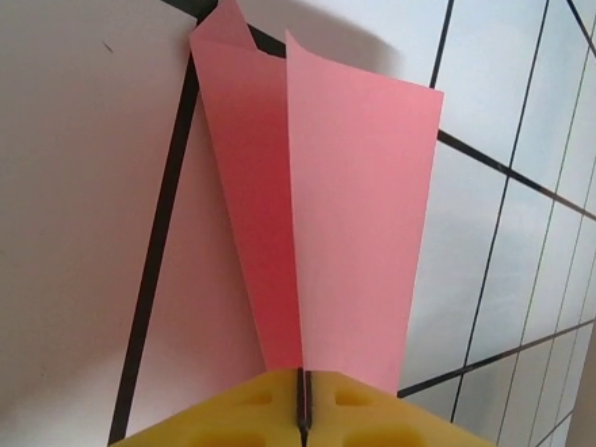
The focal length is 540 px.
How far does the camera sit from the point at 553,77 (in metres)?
0.287

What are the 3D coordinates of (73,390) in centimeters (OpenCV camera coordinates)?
(-4.1, 3.0, 9.8)

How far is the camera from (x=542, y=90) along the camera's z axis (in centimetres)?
27.6

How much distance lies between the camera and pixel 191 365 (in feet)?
0.393

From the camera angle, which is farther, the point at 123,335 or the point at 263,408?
the point at 123,335

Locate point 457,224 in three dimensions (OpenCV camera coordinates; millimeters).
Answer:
(66, 0, 223)

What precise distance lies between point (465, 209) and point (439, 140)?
0.149 feet

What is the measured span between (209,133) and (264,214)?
0.022 m

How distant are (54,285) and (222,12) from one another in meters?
0.060

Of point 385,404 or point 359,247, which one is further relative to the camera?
point 359,247

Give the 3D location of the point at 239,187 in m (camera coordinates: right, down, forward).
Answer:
(-0.013, -0.008, 0.115)

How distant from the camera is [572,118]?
33.5 cm

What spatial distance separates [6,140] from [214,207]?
45mm

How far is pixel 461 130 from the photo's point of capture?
0.206m

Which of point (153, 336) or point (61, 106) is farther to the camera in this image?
point (153, 336)

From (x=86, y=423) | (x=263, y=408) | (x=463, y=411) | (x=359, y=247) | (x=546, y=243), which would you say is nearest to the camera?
(x=263, y=408)

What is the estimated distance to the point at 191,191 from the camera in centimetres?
10.9

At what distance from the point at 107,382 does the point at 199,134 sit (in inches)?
2.02

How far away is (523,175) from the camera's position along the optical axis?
0.279 meters

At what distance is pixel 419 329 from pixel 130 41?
16.2cm

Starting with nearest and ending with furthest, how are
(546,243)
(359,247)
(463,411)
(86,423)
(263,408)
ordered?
(263,408) < (86,423) < (359,247) < (463,411) < (546,243)

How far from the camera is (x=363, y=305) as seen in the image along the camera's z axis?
0.159 m

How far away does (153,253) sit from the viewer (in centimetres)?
10.5
